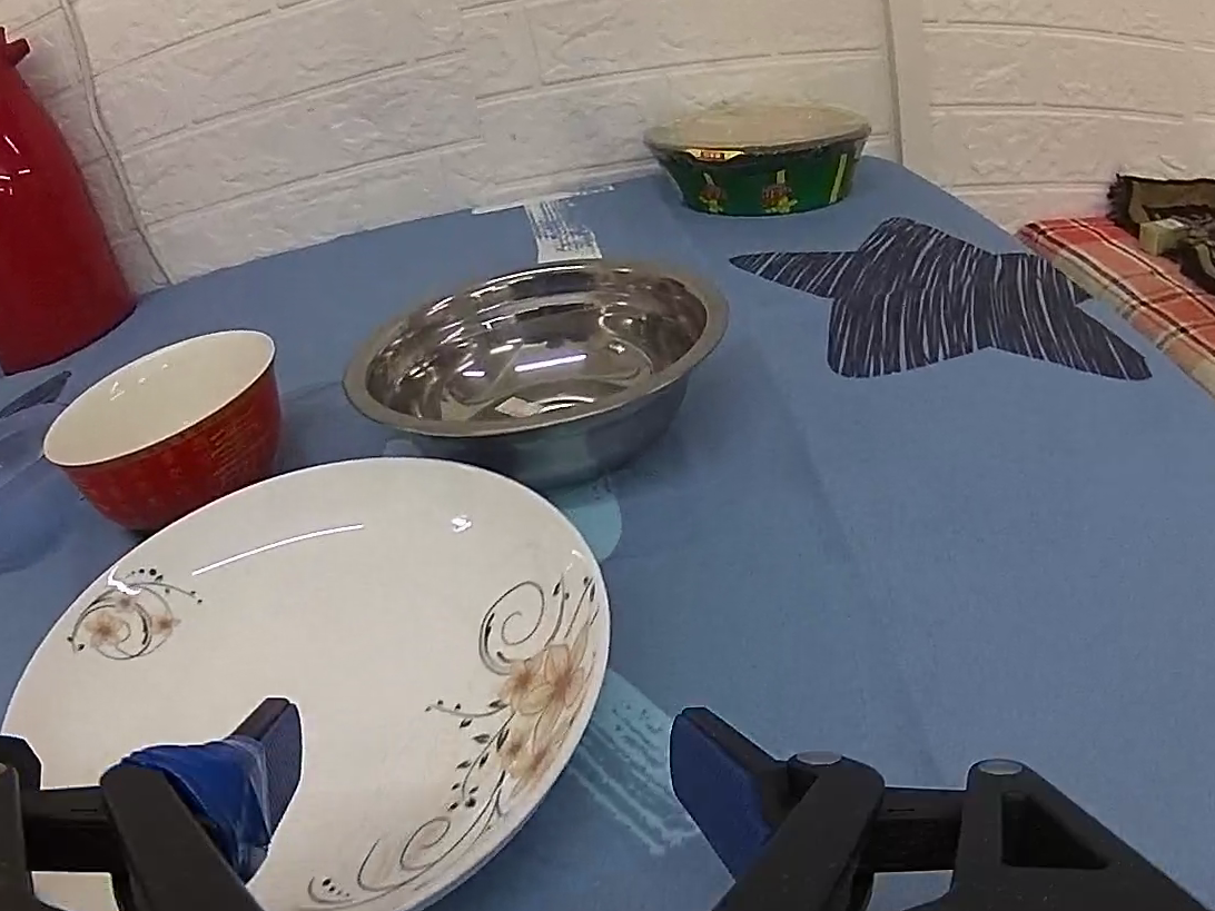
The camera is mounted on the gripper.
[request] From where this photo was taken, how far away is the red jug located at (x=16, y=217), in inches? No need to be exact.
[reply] Approx. 22 in
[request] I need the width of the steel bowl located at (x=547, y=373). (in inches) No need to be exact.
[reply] Approx. 5 in
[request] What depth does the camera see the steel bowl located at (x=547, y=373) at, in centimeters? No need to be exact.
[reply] Approx. 34 cm
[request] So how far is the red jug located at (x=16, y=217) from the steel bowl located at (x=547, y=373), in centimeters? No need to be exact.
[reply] Approx. 51 cm
